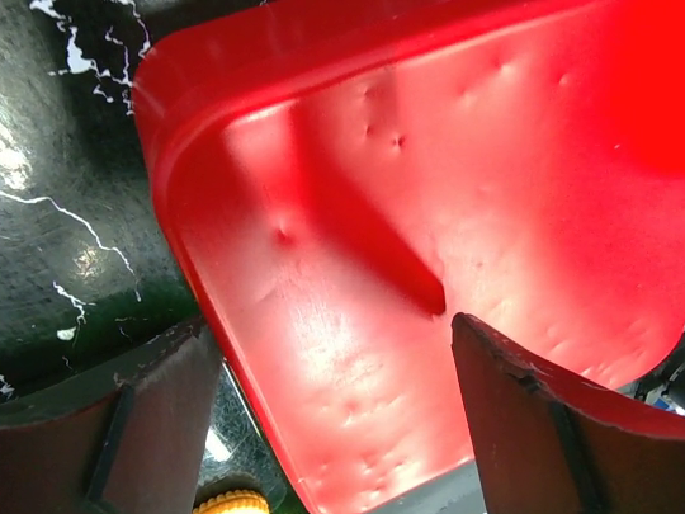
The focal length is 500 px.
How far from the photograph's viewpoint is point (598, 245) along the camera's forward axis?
155mm

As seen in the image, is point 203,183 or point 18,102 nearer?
point 203,183

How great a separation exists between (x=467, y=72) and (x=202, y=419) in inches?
3.97

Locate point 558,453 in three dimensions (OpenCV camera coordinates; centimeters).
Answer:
(3.5, 3.1, 7.8)

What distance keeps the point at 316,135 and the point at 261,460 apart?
0.698 ft

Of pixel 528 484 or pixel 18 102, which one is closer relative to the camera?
pixel 528 484

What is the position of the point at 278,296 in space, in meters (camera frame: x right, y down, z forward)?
(-0.015, 0.009, 0.118)

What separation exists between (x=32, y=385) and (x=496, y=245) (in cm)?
17.3

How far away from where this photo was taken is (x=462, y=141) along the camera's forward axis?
0.368ft

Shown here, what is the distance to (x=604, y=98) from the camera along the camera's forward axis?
0.121 metres

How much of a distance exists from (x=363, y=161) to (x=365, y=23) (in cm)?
2.9

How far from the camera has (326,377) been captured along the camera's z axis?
0.465 ft

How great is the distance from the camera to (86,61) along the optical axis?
135 millimetres

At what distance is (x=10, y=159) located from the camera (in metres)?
0.141

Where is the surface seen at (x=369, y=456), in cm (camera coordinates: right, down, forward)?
(1.0, 7.0, 17.3)

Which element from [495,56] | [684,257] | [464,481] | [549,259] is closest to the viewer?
[495,56]

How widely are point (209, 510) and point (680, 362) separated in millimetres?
381

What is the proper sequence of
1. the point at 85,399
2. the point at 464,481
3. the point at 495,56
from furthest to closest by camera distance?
the point at 464,481, the point at 495,56, the point at 85,399

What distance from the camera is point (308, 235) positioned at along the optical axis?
0.112 m

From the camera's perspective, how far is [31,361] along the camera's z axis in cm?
17.9

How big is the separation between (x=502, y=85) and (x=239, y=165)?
60mm

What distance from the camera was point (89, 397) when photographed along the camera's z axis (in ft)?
0.254

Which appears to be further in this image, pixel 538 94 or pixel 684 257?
pixel 684 257
